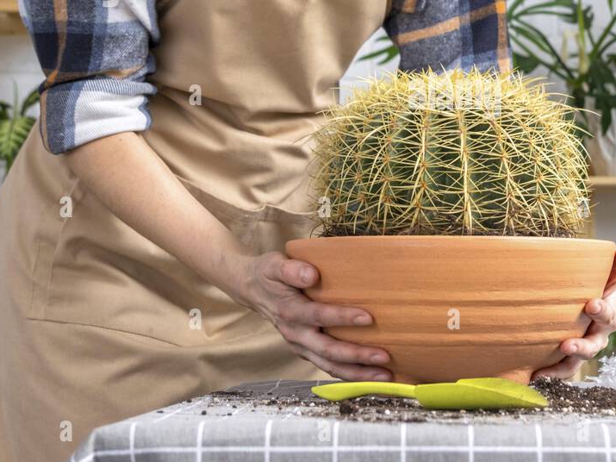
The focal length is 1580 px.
The terracotta pot at column 459, row 298 — how long is it? I need it in m. Answer in JSON. Answer: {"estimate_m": 0.3}
